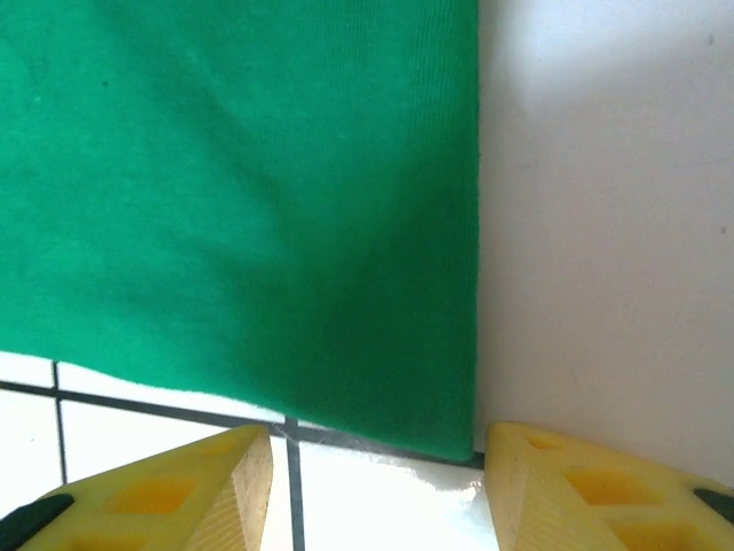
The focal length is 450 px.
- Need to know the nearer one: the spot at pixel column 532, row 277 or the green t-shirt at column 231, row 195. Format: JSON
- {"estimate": "spot at pixel column 532, row 277"}
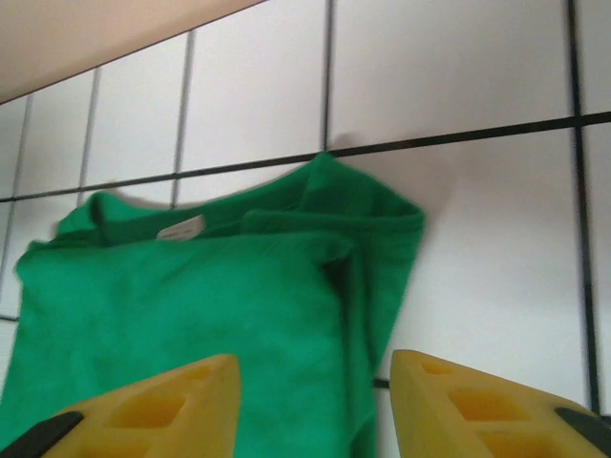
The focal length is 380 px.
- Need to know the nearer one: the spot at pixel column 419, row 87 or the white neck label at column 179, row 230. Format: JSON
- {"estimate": "spot at pixel column 419, row 87"}
